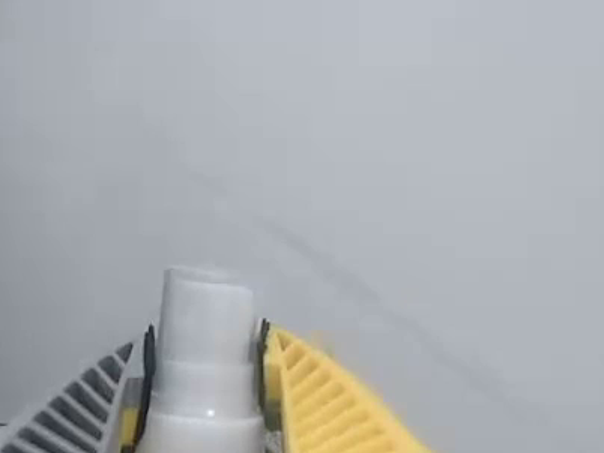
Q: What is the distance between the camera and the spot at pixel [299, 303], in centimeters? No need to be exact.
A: 42
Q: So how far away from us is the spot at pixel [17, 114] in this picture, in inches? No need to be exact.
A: 24
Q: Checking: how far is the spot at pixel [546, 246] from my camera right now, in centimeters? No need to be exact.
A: 35
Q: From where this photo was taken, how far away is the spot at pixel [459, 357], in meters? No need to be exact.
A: 0.36
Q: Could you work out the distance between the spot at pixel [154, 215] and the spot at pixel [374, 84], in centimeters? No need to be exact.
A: 19
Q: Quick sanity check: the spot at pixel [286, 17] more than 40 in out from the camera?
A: No.
